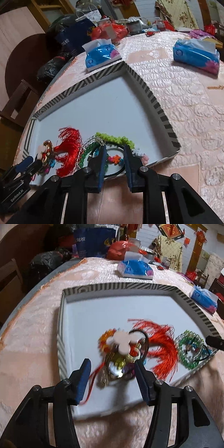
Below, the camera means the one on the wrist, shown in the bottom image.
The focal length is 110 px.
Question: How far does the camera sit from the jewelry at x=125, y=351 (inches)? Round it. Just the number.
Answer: 5

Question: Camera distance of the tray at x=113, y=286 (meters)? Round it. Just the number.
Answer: 0.23

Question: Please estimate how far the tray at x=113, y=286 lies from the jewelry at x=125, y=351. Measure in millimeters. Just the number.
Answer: 167

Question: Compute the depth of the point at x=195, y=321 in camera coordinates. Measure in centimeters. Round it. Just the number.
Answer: 22

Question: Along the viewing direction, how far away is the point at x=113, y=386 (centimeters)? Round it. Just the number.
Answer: 12

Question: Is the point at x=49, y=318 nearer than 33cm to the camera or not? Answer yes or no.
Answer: Yes.

